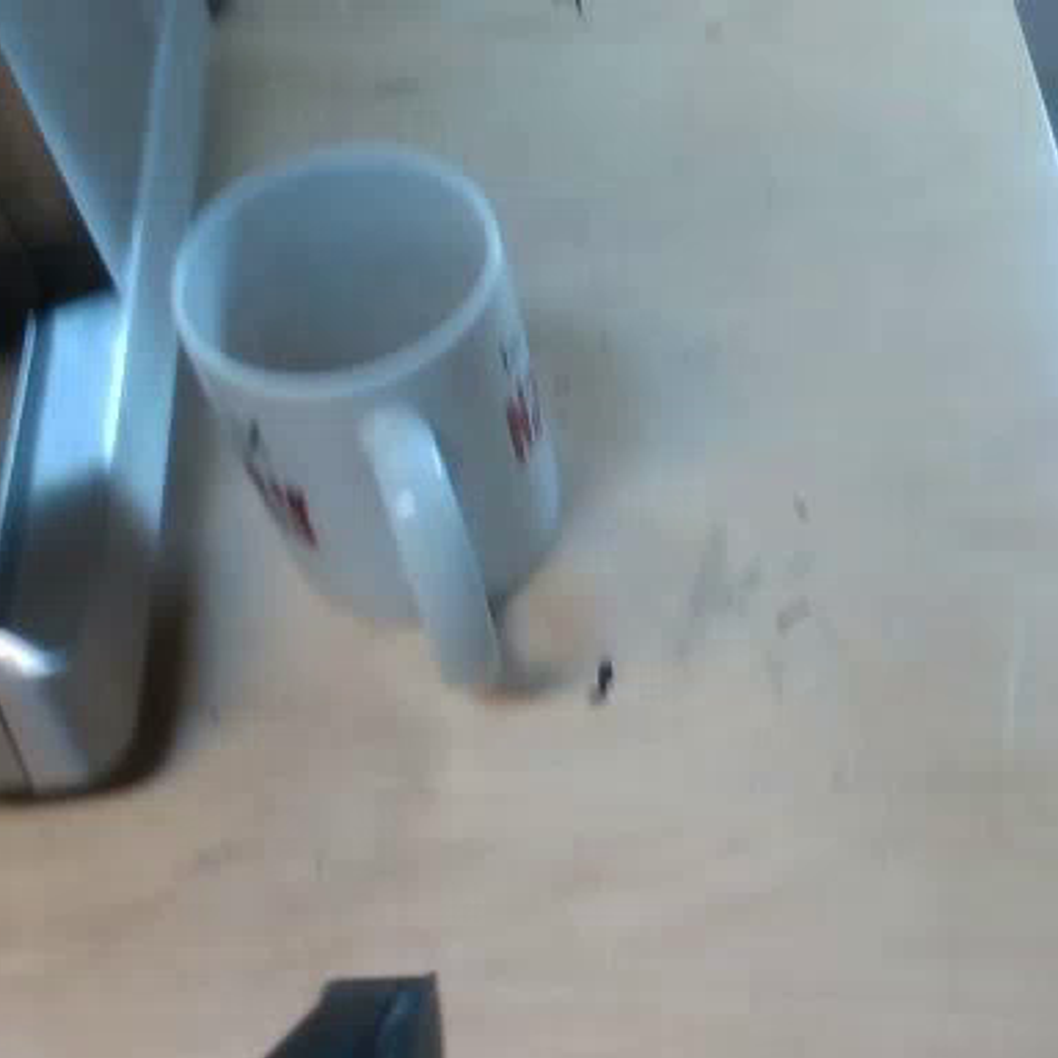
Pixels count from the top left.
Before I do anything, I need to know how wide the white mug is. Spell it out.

eight centimetres

